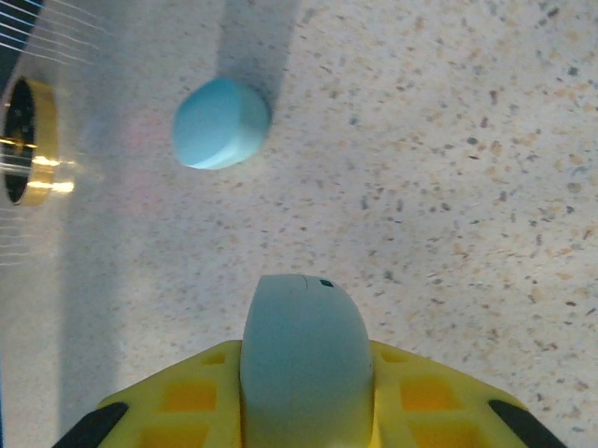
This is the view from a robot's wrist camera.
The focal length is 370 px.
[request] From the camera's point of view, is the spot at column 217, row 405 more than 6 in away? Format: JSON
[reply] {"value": false}
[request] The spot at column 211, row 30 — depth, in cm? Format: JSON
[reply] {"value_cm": 22}
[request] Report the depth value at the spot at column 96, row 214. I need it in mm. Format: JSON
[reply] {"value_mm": 337}
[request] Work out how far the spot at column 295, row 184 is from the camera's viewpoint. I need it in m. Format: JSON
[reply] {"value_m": 0.18}
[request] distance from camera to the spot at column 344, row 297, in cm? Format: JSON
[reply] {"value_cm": 9}
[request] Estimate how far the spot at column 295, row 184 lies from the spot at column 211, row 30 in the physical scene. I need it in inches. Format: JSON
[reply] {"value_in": 5}
